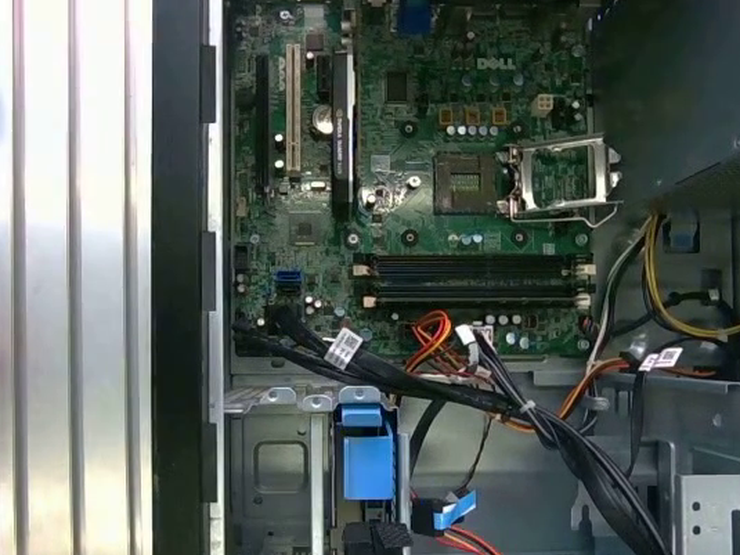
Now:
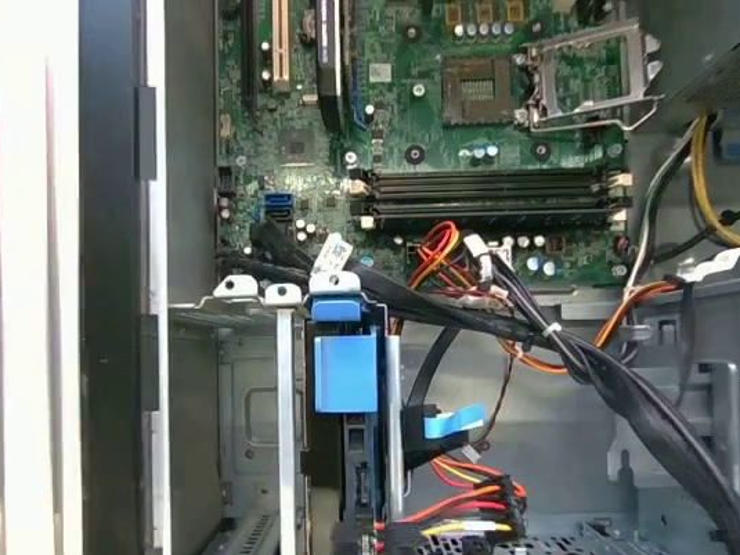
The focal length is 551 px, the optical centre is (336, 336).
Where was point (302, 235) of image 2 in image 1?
[310, 310]
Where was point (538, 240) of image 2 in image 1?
[516, 318]
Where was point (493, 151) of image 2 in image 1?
[478, 238]
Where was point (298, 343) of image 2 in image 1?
[327, 438]
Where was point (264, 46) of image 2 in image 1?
[278, 137]
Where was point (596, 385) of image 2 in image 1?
[562, 453]
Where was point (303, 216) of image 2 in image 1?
[310, 291]
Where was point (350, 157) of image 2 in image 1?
[353, 238]
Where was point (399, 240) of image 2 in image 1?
[395, 316]
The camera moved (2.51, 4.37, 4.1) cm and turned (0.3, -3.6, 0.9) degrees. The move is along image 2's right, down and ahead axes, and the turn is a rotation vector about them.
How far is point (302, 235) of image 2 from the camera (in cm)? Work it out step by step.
Same point in image 1: (310, 310)
Lens distortion: small
Corrected for the turn = (310, 310) rotated by (-0.3, 3.6, -0.9) degrees = (344, 313)
Shift in y = 313 - 235 = 78 px
Pixels from centre = 313 - 336 = -23 px
Depth = (focal length * move down - pixels from centre * move ahead) / shift = (551 * 4.37 - (-23) * 4.1) / 78 = (2407.87 - (-94.3)) / 78 = 2502.17 / 78 = 32.1 cm
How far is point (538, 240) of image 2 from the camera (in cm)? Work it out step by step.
Same point in image 1: (516, 318)
Lens distortion: small
Corrected for the turn = (516, 318) rotated by (-0.3, 3.6, -0.9) degrees = (555, 317)
Shift in y = 317 - 240 = 77 px
Pixels from centre = 317 - 336 = -19 px
Depth = (focal length * move down - pixels from centre * move ahead) / shift = (551 * 4.37 - (-19) * 4.1) / 77 = (2407.87 - (-77.9)) / 77 = 2485.77 / 77 = 32.3 cm
